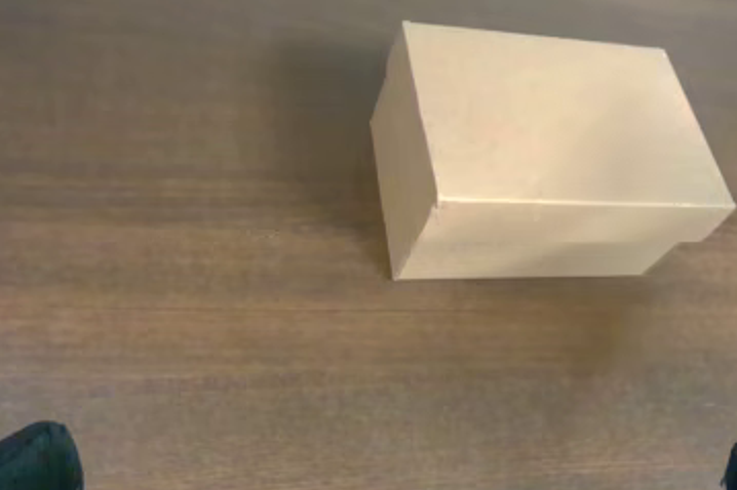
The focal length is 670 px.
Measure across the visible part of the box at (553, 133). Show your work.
Physical span: about 16.0 cm
Endpoints: (553, 37), (553, 275)
Span in the image = 275 - 37 = 238 px
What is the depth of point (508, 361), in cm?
43.0
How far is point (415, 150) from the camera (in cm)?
38.9
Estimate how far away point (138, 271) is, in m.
0.396
